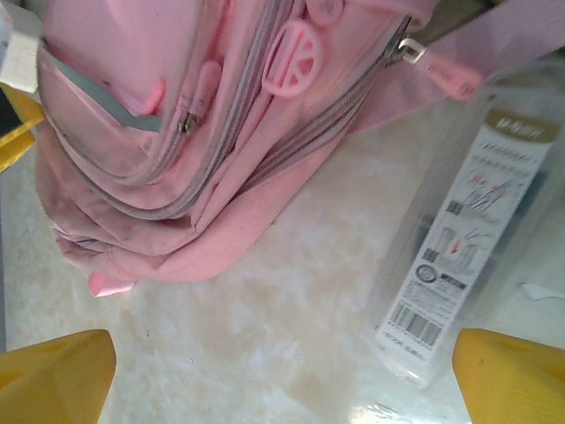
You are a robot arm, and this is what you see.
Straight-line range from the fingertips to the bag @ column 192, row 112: 5.8 in.
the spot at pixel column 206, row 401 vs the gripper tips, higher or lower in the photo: Lower.
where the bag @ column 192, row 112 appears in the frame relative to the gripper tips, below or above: Above.
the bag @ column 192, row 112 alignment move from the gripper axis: Left: 2.0 in; up: 1.6 in.
